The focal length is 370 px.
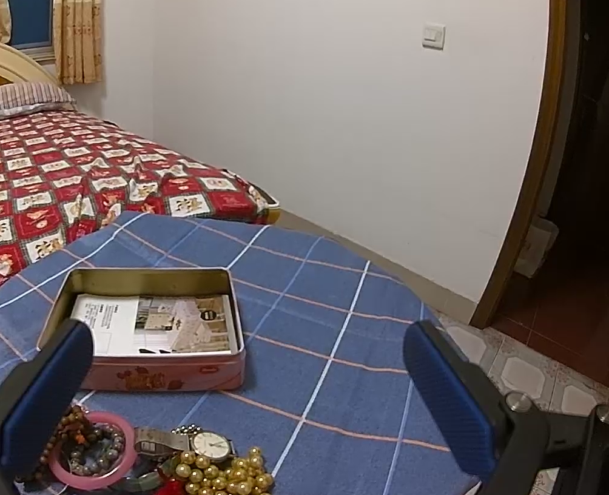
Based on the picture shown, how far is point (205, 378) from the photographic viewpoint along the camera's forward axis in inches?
12.77

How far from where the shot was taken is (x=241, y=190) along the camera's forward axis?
2.795ft

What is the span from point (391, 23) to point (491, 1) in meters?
0.429

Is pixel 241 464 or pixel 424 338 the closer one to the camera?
pixel 424 338

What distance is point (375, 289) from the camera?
1.699 ft

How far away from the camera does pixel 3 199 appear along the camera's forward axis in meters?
0.582

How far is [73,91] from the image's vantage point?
6.417ft

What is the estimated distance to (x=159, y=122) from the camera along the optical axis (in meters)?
2.460

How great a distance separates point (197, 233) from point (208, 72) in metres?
1.781

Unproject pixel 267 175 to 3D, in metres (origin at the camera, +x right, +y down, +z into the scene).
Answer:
(-0.196, -0.386, 1.950)

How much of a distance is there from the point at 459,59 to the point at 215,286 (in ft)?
3.992

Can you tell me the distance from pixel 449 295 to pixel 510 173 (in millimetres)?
577

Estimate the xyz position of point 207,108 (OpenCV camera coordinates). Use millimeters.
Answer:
(-574, -846, 2090)

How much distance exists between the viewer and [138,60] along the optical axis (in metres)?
2.233

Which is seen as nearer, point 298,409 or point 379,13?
point 298,409

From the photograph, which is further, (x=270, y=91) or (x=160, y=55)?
(x=160, y=55)

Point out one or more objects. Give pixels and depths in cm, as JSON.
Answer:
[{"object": "open pink tin", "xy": [159, 374], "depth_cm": 30.9}]

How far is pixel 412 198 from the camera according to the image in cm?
147.1
